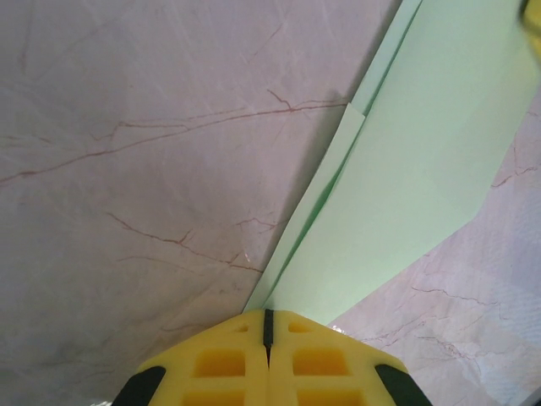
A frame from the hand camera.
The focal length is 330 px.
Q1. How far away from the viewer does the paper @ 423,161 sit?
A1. ~11.2cm.

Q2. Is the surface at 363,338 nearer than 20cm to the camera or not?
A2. Yes.

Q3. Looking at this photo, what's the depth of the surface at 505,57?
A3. ~12.0cm.

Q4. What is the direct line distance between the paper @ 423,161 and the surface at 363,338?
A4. ~6.9cm.

